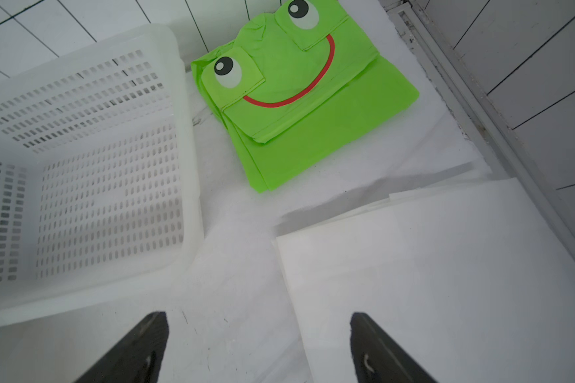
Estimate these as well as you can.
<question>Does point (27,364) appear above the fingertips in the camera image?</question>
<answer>no</answer>
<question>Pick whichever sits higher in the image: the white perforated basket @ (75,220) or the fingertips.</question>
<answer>the white perforated basket @ (75,220)</answer>
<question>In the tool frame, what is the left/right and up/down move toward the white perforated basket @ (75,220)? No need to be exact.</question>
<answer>left 28 cm and down 9 cm</answer>
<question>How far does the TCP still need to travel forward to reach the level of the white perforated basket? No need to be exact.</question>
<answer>22 cm</answer>
